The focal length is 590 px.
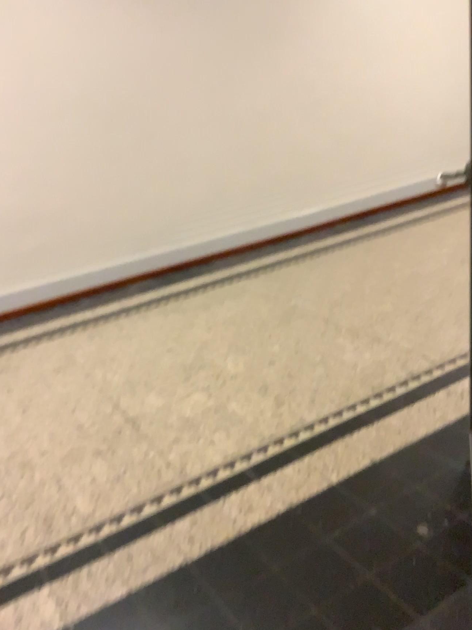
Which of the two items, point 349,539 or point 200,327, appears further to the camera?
point 200,327

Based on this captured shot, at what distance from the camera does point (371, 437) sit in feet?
7.95

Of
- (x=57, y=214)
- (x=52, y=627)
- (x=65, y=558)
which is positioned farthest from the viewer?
(x=57, y=214)

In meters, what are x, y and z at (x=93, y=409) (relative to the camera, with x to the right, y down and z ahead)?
(-0.71, 0.47, 2.97)

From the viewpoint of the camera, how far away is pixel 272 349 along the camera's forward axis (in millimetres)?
3377

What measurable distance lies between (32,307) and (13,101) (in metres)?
1.52

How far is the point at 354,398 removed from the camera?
2.69 m

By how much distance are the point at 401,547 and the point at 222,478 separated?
0.74 m

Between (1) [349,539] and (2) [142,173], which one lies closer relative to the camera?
(1) [349,539]

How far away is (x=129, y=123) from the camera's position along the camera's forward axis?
4.74 meters

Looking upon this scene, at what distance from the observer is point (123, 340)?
12.6ft

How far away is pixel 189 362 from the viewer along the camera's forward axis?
3339 mm

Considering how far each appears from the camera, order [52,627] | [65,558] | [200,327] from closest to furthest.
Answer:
[52,627] < [65,558] < [200,327]

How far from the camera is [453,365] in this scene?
2.88m

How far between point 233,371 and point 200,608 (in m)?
1.55

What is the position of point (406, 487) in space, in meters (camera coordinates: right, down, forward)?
(0.60, 0.60, 2.08)

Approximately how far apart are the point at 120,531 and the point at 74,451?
0.64 meters

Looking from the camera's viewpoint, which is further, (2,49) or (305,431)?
(2,49)

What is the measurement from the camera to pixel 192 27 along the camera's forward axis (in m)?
4.83

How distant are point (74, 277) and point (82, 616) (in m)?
3.38

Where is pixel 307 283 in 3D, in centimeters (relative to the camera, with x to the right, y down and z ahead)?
(55, -24, 453)

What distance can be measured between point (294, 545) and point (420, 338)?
66.5 inches

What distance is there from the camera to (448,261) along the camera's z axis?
4301 millimetres
